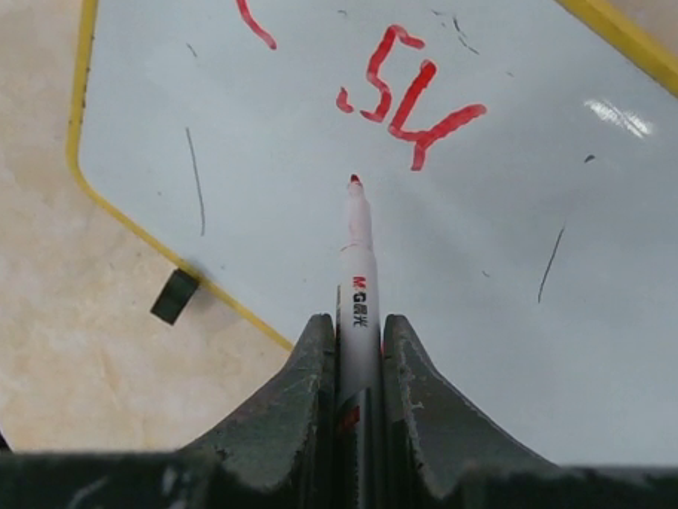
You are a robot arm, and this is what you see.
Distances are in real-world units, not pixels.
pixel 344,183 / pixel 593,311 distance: 9 centimetres.
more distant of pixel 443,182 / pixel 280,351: Pixel 280,351.
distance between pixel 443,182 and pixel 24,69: 24 centimetres.
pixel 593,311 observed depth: 20 centimetres.
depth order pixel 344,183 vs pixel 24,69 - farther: Pixel 24,69.
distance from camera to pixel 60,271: 34 centimetres.
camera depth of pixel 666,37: 32 centimetres.
